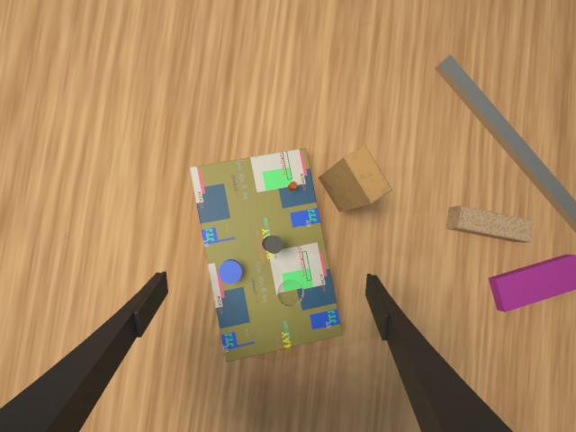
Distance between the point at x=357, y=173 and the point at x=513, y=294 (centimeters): 16.1 cm
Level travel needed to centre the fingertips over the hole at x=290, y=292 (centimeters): 2.3 cm
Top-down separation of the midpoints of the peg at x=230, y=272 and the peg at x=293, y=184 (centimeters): 6.5 cm
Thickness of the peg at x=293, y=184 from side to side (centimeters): 0.4 cm
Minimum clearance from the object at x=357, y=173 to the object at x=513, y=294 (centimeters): 11.2 cm
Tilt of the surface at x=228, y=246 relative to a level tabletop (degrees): 0 degrees
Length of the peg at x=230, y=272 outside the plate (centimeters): 1.2 cm
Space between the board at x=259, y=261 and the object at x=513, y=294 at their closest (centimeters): 11.7 cm
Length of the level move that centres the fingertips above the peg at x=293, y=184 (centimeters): 5.7 cm
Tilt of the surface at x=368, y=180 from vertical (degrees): 90 degrees
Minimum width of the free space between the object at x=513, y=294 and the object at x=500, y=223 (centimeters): 1.9 cm
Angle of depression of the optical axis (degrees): 82 degrees
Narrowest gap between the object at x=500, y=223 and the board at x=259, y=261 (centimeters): 9.2 cm
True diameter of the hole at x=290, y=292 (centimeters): 1.7 cm
